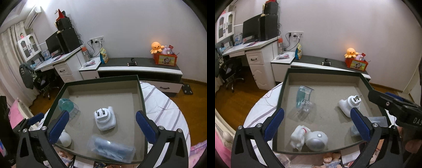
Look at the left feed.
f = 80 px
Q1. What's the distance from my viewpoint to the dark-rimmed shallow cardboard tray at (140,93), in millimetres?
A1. It's about 190 mm away.

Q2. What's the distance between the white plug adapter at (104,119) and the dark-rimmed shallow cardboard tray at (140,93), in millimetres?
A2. Best guess: 112 mm.

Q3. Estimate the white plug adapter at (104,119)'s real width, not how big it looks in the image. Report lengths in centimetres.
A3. My estimate is 4.8 cm.

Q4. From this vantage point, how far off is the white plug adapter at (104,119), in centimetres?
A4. The white plug adapter at (104,119) sits about 16.0 cm away.

